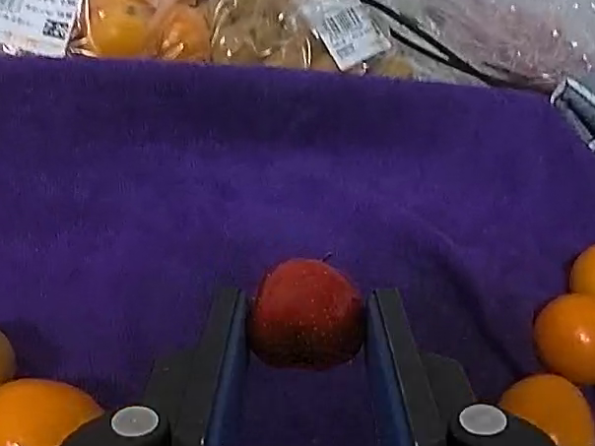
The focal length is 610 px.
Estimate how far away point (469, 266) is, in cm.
22.4
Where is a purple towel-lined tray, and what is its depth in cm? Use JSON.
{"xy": [159, 178], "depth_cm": 21.7}
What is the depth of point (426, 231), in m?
0.23
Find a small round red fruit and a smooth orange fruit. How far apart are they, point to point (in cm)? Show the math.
Small round red fruit: at (306, 313), depth ≈ 11.1 cm
Smooth orange fruit: at (31, 419), depth ≈ 11.1 cm
Difference in the image plane ≈ 6.4 cm
Depth difference = 11.1 − 11.1 = 0.0 cm
Distance = √(difference in the image plane² + depth difference²) = √(6.4² + 0.0²) = 6.4 cm
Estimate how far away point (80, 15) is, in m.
0.25
